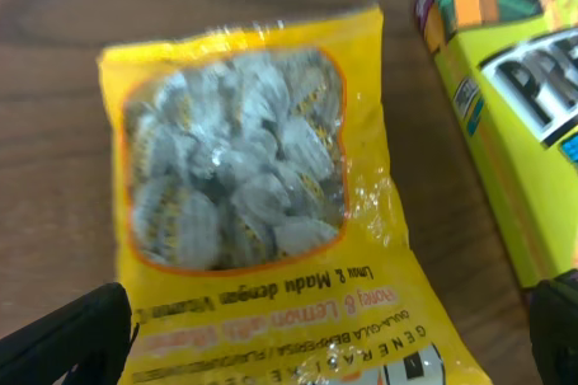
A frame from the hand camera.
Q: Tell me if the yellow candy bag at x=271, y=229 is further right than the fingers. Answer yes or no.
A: no
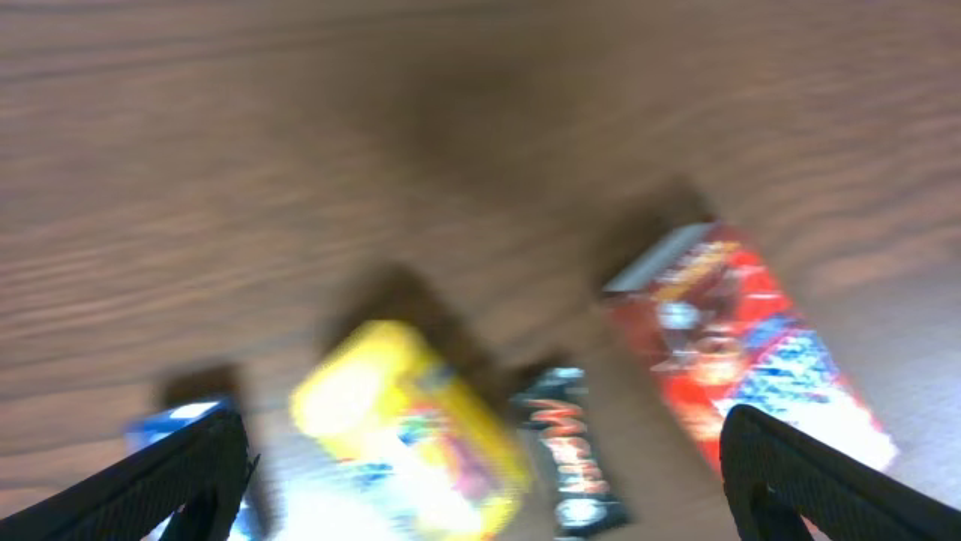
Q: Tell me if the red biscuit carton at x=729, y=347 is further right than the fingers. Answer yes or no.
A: yes
